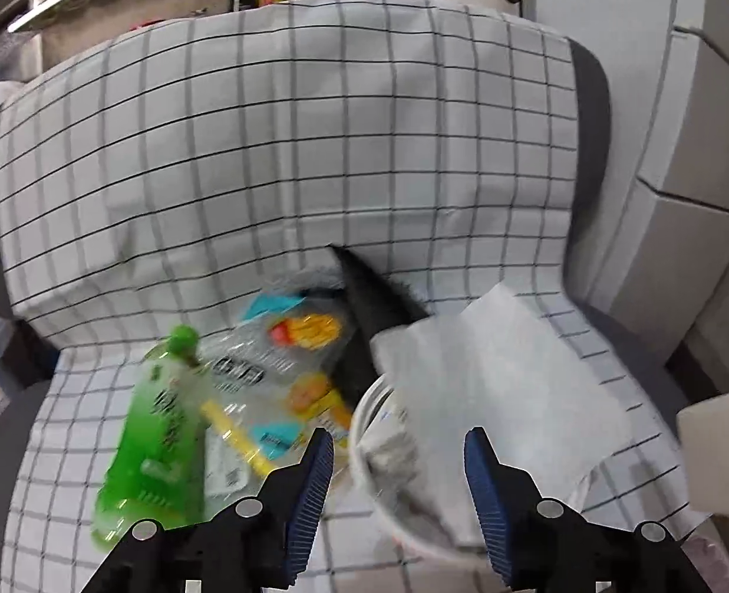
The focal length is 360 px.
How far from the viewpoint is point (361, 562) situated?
0.613 ft

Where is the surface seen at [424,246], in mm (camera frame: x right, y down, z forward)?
(65, -56, 399)

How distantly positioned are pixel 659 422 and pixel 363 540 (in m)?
0.306

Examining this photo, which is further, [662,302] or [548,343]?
[662,302]

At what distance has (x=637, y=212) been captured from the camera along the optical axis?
16.84 inches

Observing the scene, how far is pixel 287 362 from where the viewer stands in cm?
25.7

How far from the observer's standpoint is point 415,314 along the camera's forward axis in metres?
0.271

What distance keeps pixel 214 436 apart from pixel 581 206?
1.597 feet

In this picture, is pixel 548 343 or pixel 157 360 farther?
pixel 157 360

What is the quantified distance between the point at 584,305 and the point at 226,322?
1.447 ft

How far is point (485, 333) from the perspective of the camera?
235mm

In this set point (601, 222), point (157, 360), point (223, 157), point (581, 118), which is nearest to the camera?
point (157, 360)

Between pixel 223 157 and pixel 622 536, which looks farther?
pixel 223 157

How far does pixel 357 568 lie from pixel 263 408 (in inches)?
4.81

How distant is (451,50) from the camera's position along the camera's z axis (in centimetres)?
30.8

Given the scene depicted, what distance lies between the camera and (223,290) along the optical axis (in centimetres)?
36.2

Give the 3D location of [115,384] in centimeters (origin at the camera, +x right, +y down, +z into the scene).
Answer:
(-28.3, 8.6, 33.1)

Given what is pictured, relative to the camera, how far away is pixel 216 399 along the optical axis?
23.4cm

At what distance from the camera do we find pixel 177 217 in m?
0.303

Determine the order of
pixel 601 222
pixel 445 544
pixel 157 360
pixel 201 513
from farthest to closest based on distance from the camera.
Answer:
pixel 601 222 → pixel 157 360 → pixel 201 513 → pixel 445 544

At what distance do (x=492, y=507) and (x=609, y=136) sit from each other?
0.492 meters

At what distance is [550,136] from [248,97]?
0.322 metres

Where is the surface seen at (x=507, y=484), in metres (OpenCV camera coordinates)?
(0.038, 0.049, 0.082)
